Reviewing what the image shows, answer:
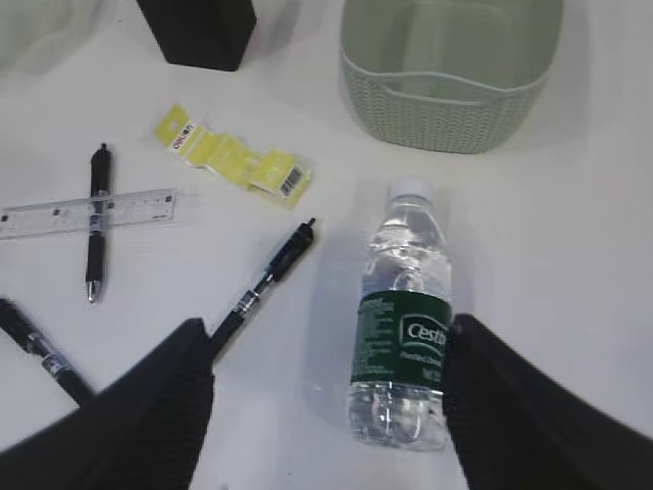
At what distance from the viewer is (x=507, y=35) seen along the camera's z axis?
1.549 feet

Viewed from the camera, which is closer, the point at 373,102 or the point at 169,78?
the point at 373,102

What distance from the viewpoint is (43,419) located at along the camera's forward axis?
34.6cm

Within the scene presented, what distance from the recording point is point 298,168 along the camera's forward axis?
407 millimetres

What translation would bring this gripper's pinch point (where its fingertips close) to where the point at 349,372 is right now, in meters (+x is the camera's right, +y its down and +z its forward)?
(0.015, 0.074, 0.221)

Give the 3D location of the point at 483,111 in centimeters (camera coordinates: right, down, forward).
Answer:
(10.6, -7.8, 34.6)

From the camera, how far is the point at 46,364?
35.3 cm

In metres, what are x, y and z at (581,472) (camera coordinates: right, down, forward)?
(0.031, 0.030, 0.062)

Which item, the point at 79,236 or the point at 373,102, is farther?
the point at 79,236

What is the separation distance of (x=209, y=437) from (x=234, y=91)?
300mm

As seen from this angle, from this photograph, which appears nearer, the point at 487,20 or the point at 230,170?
the point at 230,170

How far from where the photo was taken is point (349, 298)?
367mm

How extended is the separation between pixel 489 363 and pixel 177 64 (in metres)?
0.475

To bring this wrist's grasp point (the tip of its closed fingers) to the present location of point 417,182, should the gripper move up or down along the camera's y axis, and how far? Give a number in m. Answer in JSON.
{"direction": "up", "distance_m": 0.057}

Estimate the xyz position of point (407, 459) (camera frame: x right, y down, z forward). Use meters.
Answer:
(0.049, 0.146, 0.315)

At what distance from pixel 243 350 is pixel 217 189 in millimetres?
140

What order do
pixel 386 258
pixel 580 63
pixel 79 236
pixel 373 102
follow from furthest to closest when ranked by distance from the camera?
pixel 580 63
pixel 79 236
pixel 373 102
pixel 386 258

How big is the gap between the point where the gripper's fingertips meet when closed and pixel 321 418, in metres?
0.232

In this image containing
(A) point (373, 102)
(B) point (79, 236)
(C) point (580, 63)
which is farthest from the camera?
(C) point (580, 63)

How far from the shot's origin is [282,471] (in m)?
0.318

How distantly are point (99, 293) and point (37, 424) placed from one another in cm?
9.6

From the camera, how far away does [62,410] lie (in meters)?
0.347

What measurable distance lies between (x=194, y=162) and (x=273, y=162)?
78 millimetres

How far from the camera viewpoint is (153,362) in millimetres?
94

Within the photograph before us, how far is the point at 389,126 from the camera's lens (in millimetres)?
393

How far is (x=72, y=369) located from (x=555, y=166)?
1.297 ft

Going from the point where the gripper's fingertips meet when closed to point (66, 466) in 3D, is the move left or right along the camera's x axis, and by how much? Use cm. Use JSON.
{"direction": "left", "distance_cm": 3.2}
